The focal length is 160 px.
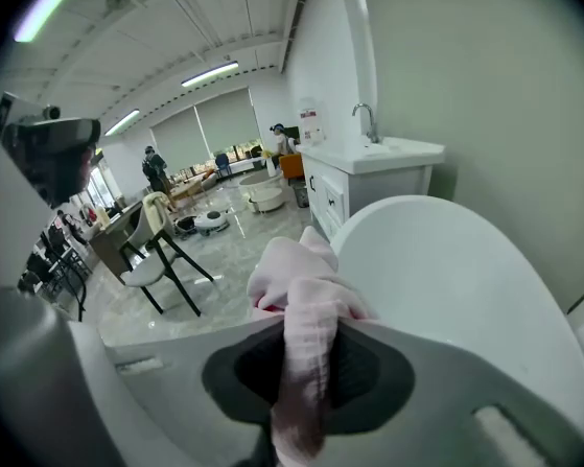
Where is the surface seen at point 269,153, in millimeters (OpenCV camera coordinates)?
(-290, -978, 1818)

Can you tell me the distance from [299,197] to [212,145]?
175.67 inches

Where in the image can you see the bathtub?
(463,288)

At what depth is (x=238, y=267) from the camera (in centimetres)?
143.3

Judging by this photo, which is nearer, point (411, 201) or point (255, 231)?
point (411, 201)

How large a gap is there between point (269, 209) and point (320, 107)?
1580 mm

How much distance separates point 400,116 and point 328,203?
2.705 feet

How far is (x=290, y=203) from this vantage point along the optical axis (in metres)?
2.34

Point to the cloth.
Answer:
[299, 278]

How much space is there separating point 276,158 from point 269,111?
214.5 cm

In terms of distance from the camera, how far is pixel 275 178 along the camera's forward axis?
1.93 meters

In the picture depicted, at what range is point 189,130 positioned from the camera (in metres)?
4.17

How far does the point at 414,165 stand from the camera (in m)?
0.51

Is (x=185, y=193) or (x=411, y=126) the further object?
(x=185, y=193)

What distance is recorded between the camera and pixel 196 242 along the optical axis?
2.02 m

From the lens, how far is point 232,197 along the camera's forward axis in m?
3.21

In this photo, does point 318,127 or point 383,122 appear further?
point 318,127

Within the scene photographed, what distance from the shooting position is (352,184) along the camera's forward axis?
56.3cm

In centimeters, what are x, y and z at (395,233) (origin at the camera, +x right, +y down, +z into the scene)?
(33.3, -0.2, 44.9)
